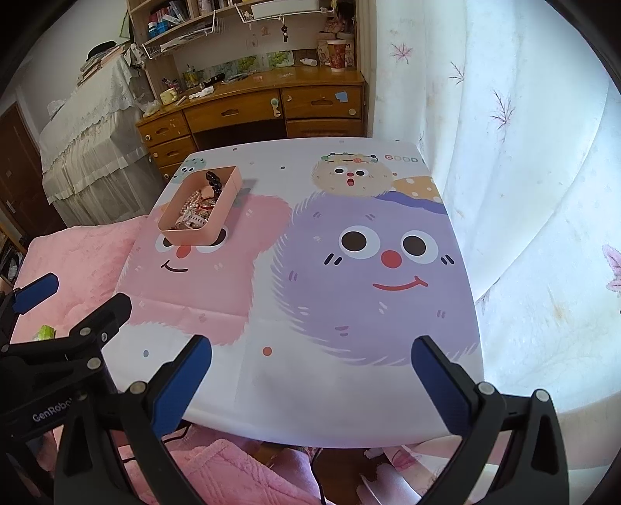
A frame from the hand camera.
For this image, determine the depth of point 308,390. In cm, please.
About 26.4 centimetres from the camera.
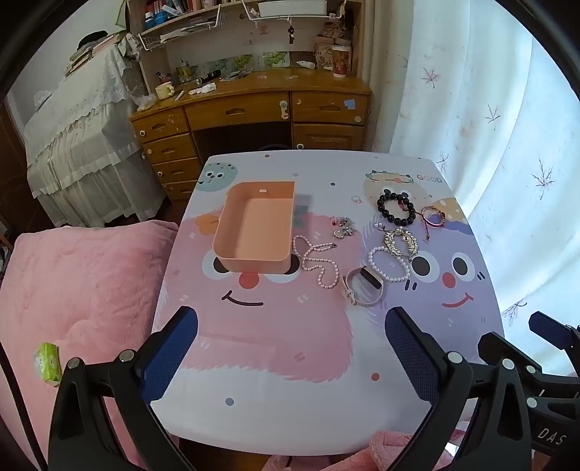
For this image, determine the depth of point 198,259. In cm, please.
About 39.0 centimetres from the camera.
